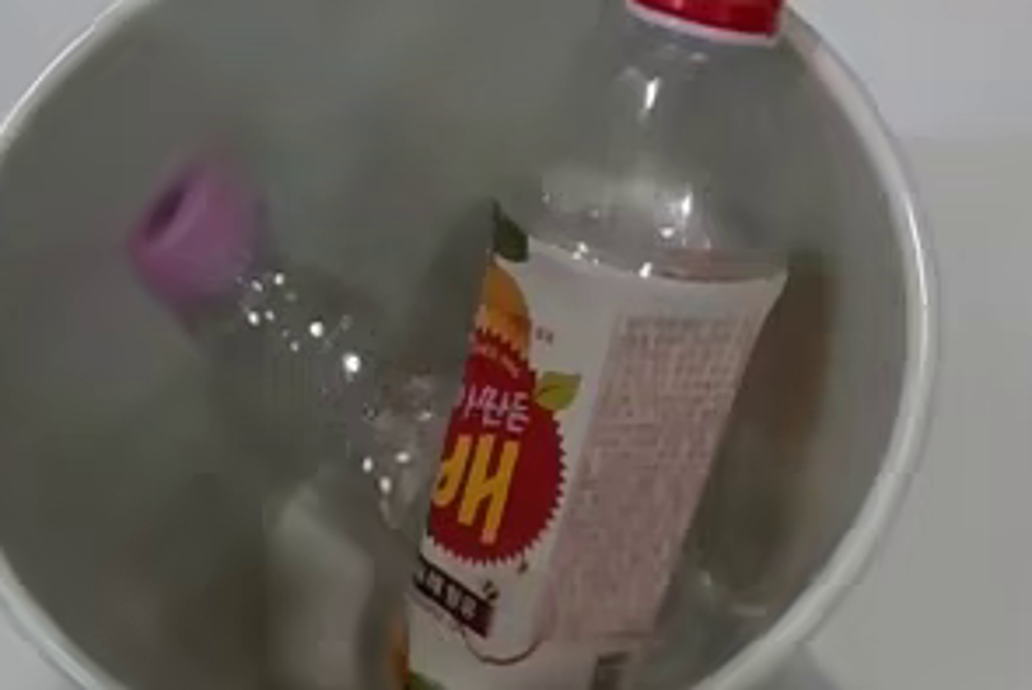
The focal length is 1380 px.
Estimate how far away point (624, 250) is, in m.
0.295
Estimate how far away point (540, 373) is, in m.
0.303
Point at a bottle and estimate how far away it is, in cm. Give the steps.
Location: (617, 320)
Endpoints: (485, 281), (742, 373)
Span in pixels = sqrt((742 - 485)^2 + (373 - 281)^2) = 273 px
True span ≈ 6.0 cm
Distance = focal length * true span / span in pixels = 1380 * 6.0 / 273 = 30.3 cm
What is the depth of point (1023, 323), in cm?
50.0
